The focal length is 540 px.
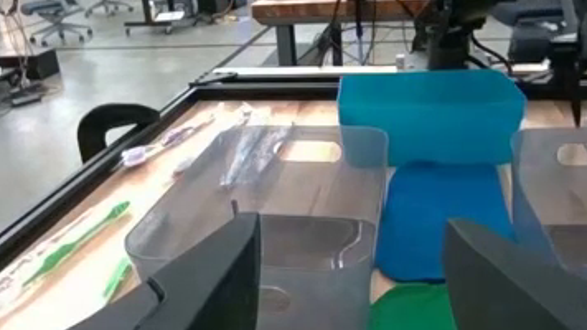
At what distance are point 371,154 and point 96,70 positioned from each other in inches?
175.13

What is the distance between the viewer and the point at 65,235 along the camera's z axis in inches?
18.67

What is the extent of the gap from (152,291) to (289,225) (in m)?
0.39

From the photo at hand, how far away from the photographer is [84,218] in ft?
1.64

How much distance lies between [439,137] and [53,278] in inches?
14.59

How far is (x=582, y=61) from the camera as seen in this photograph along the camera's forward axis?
1.737 ft

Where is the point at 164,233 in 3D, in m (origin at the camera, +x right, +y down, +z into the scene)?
(-0.082, 0.044, 0.345)

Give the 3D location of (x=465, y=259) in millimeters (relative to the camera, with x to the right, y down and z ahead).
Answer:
(30, 17, 94)

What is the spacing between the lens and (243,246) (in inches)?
3.55

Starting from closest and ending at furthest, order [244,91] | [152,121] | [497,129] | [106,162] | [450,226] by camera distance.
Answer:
[450,226] < [497,129] < [106,162] < [152,121] < [244,91]

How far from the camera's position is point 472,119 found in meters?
0.52

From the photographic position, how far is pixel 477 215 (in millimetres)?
449

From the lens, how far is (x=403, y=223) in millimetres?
445

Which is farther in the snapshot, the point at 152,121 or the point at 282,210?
the point at 152,121

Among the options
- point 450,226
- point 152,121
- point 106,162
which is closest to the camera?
point 450,226

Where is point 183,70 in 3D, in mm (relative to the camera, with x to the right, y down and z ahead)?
(-875, -760, 4298)

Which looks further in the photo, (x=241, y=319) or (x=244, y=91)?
(x=244, y=91)

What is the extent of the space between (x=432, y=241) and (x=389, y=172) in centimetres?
13.5

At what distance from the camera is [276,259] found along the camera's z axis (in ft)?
1.38

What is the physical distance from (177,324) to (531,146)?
406 mm

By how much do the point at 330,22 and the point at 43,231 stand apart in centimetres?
132.7

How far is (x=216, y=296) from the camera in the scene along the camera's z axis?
7.4 cm
